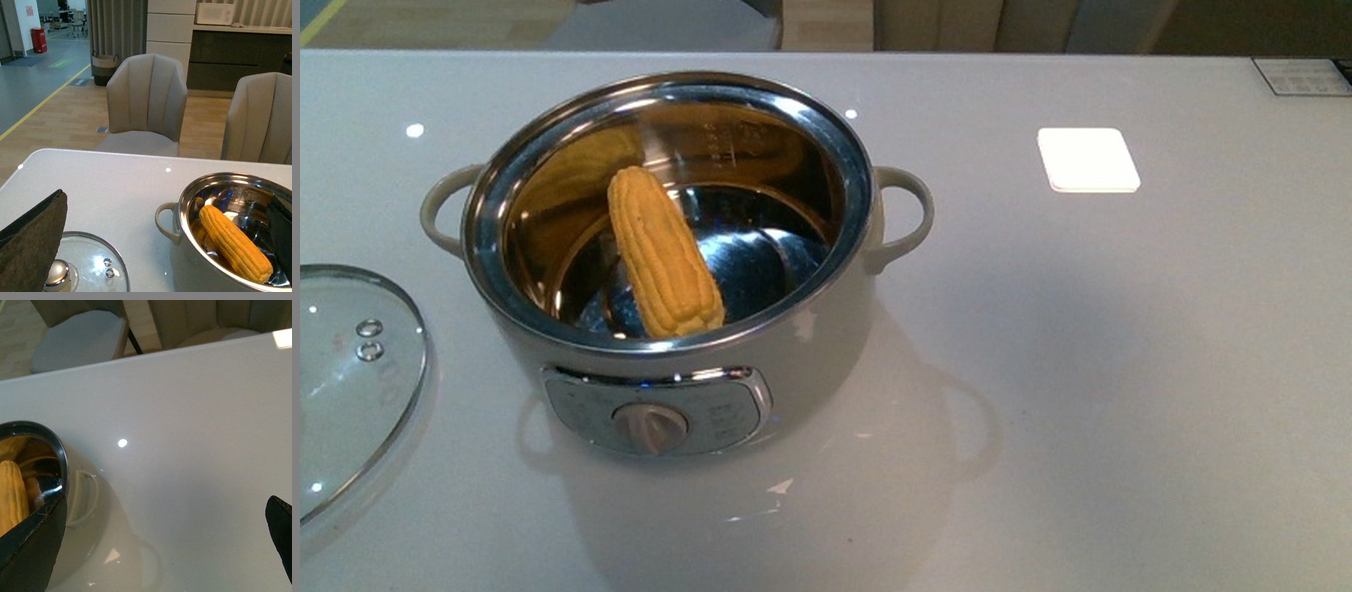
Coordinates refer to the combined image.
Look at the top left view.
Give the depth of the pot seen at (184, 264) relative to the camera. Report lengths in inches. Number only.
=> 14.7
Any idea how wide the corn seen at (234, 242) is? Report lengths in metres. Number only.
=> 0.049
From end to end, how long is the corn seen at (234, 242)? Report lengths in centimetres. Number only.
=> 15.0
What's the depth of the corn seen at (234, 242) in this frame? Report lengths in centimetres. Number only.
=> 38.2
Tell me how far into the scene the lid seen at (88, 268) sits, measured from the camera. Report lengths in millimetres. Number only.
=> 447
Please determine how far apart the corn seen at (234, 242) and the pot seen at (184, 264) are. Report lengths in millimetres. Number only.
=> 87
